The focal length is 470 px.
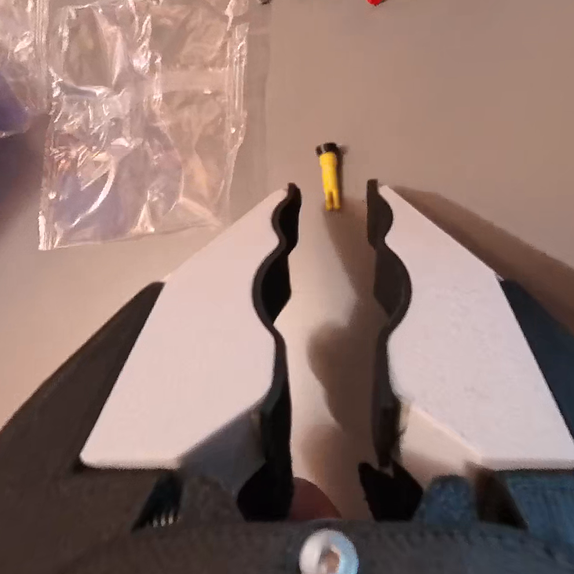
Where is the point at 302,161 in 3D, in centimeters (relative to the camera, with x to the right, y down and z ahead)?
(0.6, -4.7, 16.8)

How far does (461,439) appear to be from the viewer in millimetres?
65

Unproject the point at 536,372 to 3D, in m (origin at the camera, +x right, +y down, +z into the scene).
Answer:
(0.040, 0.013, 0.073)

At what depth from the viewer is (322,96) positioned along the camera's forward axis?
0.548ft

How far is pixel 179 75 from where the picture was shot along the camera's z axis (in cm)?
18.6

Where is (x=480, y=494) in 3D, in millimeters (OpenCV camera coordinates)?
(27, 28, 65)

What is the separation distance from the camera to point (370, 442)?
0.15 meters

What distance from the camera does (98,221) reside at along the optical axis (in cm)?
19.6

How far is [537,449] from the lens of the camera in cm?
6.4

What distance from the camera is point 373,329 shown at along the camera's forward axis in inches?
6.08

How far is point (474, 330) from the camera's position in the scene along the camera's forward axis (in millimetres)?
81

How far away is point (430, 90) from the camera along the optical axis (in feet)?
0.50
